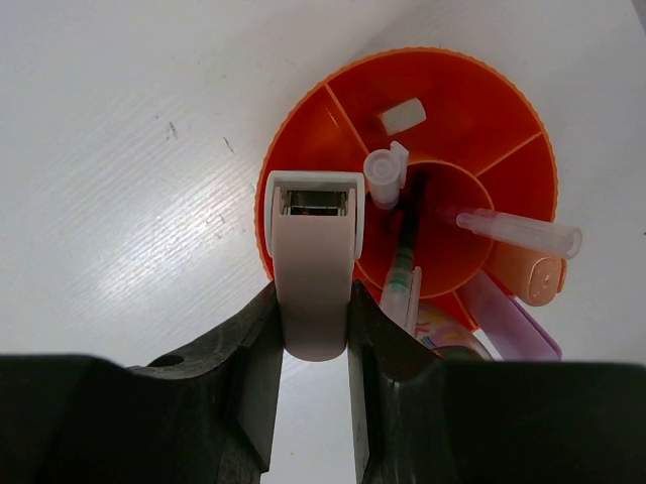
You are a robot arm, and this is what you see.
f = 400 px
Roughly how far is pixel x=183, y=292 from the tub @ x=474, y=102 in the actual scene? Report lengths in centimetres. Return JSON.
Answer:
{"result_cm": 23.2}
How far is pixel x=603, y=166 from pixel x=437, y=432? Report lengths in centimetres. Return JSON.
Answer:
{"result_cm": 32.4}
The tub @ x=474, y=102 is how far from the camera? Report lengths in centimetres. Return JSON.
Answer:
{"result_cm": 20.1}
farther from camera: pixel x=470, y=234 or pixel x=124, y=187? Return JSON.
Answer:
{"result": "pixel x=124, y=187"}
